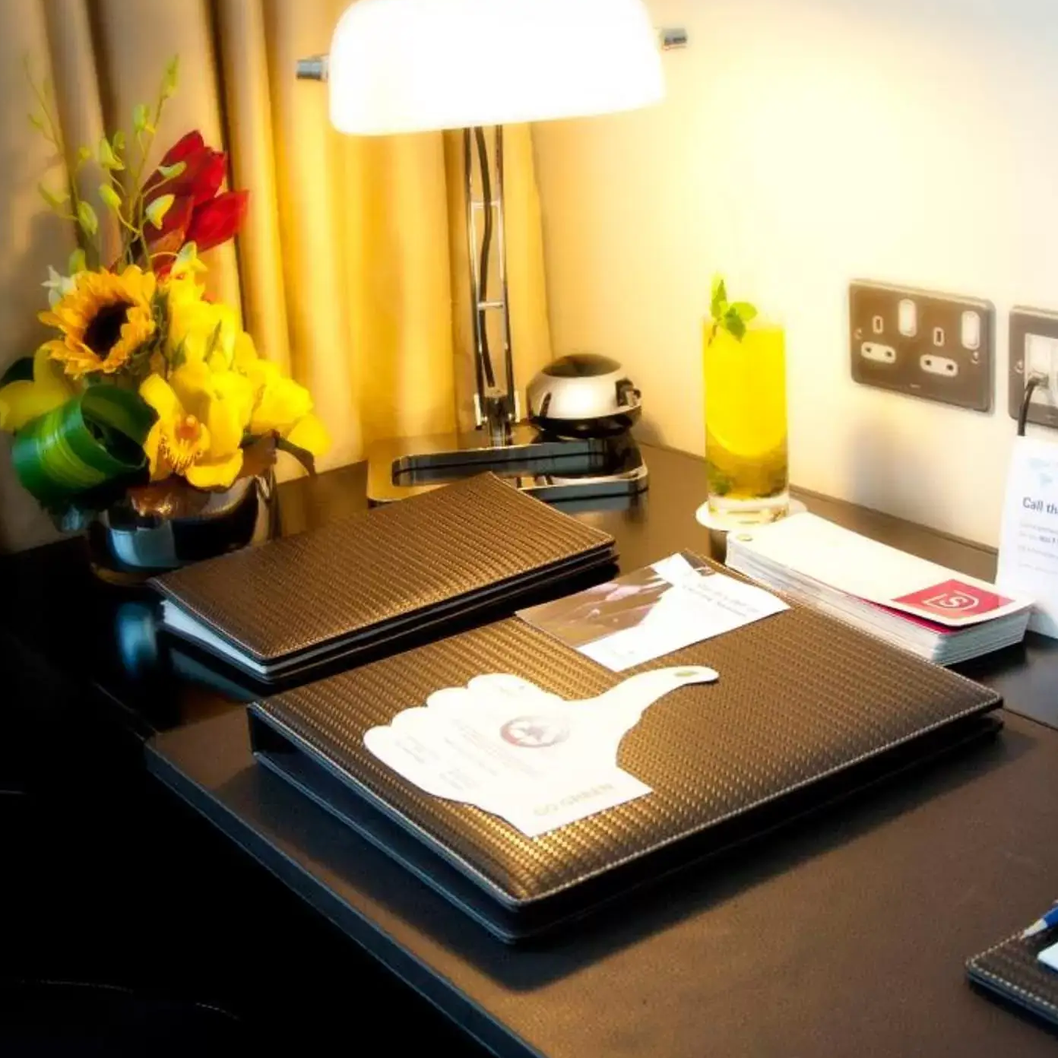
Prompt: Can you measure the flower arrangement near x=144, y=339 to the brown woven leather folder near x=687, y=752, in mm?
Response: Roughly 505mm.

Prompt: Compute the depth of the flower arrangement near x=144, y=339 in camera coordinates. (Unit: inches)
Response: Roughly 61.3in.

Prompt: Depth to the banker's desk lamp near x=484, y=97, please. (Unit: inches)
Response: Roughly 60.9in.

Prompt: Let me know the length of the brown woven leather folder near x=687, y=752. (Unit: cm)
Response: Roughly 39.3cm.

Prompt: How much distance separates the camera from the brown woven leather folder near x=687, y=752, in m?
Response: Roughly 1.262m.

